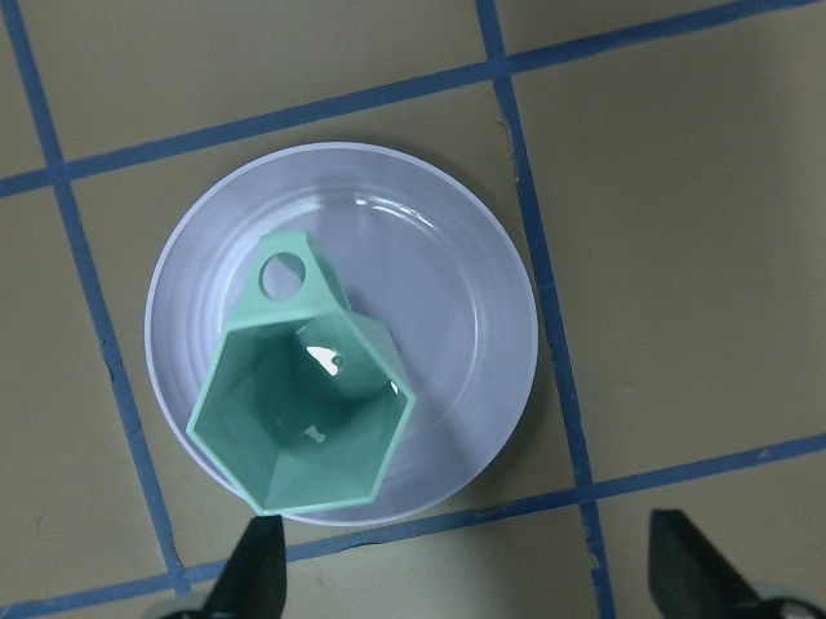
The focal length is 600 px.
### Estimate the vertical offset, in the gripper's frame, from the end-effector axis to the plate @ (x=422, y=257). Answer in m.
It's 0.068 meters up.

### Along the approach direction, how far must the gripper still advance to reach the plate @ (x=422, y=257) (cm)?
16.8 centimeters in the pointing direction.

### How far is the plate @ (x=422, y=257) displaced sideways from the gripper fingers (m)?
About 0.010 meters to the left, I think.

